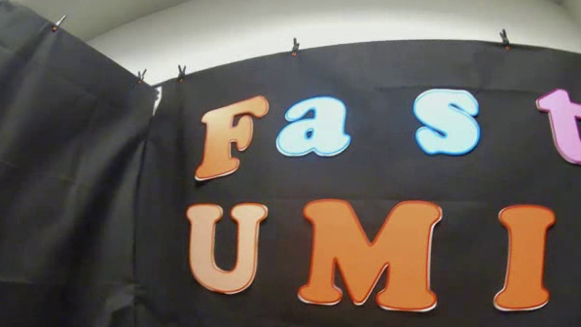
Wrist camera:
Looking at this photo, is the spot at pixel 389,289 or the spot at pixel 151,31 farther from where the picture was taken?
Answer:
the spot at pixel 151,31
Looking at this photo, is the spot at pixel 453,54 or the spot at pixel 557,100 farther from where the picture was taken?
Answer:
the spot at pixel 453,54
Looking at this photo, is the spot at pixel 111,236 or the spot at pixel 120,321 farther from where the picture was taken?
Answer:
the spot at pixel 111,236
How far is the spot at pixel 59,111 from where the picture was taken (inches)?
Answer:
36.4 inches
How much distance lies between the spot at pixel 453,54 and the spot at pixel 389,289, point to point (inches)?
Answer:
35.7 inches
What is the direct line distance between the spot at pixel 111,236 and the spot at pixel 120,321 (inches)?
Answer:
13.8 inches
